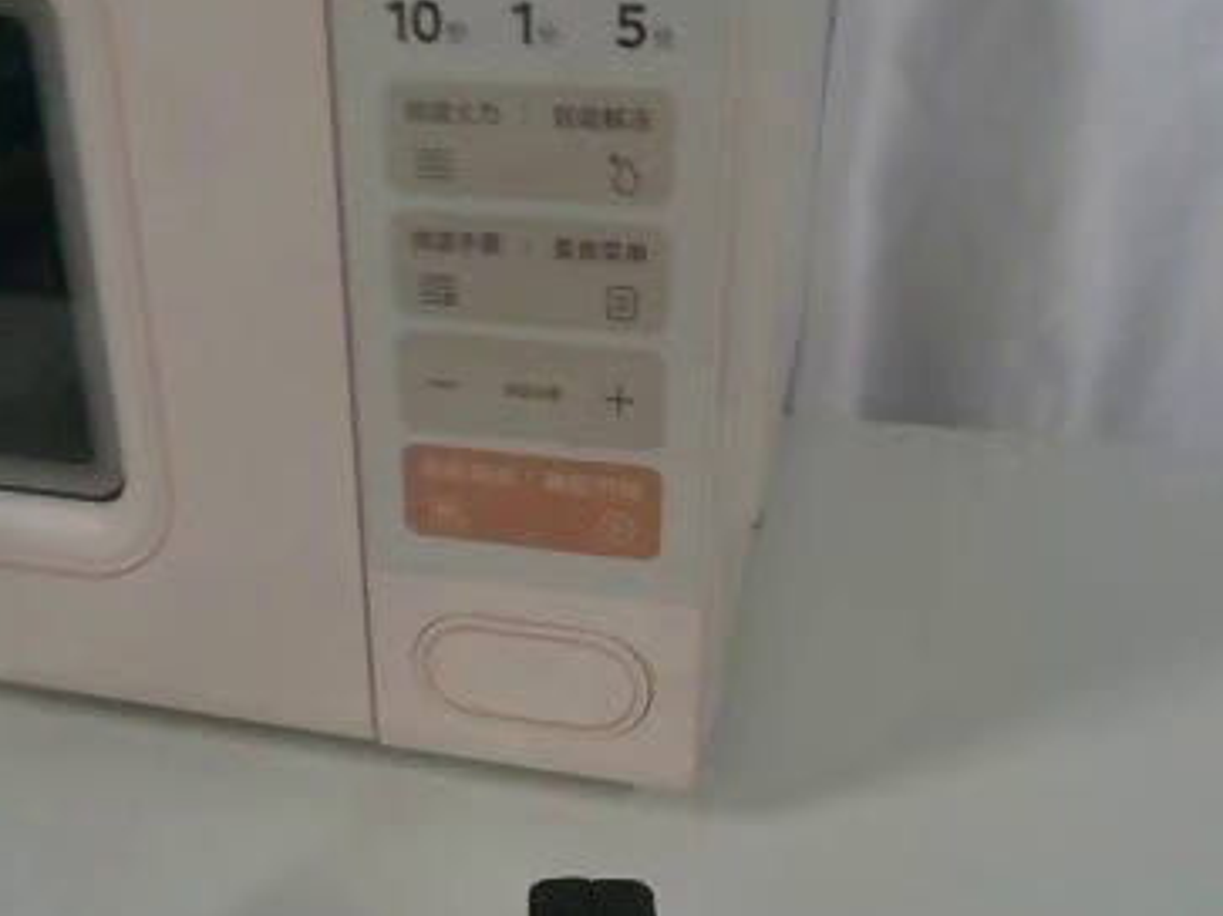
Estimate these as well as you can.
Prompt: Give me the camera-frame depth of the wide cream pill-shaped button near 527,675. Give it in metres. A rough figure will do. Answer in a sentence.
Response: Seen from the camera, the wide cream pill-shaped button near 527,675 lies at a depth of 0.31m.

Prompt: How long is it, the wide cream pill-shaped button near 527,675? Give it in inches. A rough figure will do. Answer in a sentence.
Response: In the real world, the longest dimension of the wide cream pill-shaped button near 527,675 is about 2in.

